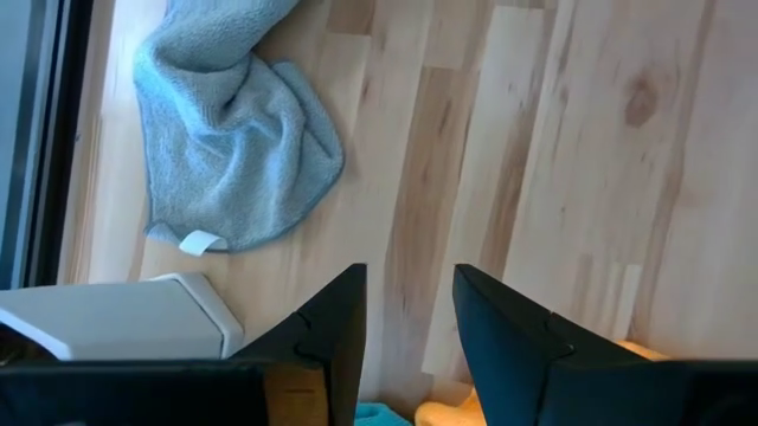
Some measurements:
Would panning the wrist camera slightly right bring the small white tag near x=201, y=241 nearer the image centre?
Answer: no
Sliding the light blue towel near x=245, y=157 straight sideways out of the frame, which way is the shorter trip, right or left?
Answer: left
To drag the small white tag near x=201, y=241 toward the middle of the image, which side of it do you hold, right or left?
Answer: right
